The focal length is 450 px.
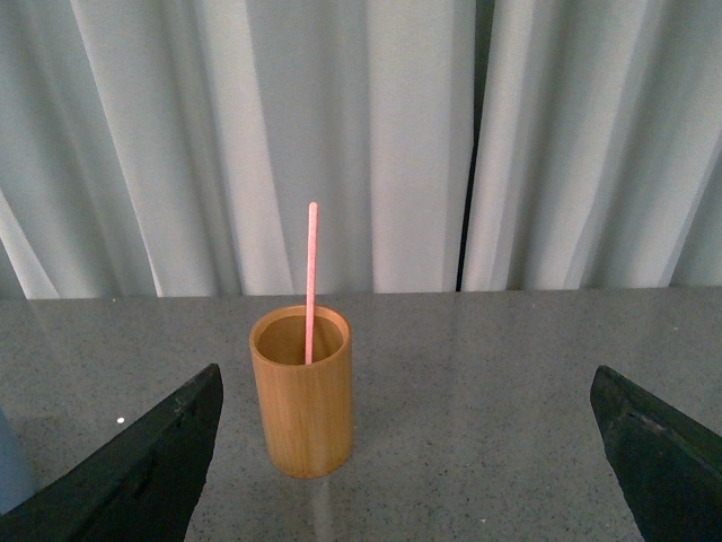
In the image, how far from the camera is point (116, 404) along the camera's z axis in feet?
1.561

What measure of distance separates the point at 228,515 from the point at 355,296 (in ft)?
1.148

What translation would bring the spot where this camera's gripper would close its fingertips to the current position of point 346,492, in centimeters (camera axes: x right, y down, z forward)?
(-2.1, 16.3, 28.3)

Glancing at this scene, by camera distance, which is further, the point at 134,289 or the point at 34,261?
the point at 134,289

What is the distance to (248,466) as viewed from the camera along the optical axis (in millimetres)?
407

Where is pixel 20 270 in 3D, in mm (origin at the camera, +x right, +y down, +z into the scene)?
(-489, -9, 637)

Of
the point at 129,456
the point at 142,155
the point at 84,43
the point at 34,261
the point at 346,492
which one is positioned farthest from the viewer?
the point at 34,261

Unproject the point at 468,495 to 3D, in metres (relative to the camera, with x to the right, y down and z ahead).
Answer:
(0.091, 0.186, 0.380)

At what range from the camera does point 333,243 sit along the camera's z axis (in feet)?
2.113

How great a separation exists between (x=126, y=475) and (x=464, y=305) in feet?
1.953

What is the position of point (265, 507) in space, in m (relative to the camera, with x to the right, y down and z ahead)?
(-0.080, 0.192, 0.372)

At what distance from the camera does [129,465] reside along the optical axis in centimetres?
6.9

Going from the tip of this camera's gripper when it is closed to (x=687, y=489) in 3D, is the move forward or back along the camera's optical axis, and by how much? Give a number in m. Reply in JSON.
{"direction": "back", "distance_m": 0.027}

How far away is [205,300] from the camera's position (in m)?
0.650

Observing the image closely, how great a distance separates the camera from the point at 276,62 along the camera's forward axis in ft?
1.603

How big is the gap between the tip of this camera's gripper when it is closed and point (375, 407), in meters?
0.385

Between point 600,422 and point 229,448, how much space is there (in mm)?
395

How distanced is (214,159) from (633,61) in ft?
1.670

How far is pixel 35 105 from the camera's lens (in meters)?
0.537

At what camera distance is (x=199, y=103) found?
55.0cm

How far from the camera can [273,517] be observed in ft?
1.195

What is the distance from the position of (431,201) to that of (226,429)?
36.5 centimetres

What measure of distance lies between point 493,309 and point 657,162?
0.293 metres

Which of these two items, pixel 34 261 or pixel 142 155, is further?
pixel 34 261

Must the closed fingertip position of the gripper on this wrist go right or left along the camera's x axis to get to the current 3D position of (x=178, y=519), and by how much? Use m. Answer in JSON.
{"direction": "left", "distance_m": 0.042}

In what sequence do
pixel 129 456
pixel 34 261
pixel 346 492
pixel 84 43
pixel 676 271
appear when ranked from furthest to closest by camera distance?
1. pixel 676 271
2. pixel 34 261
3. pixel 84 43
4. pixel 346 492
5. pixel 129 456

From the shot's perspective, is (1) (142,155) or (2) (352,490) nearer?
(2) (352,490)
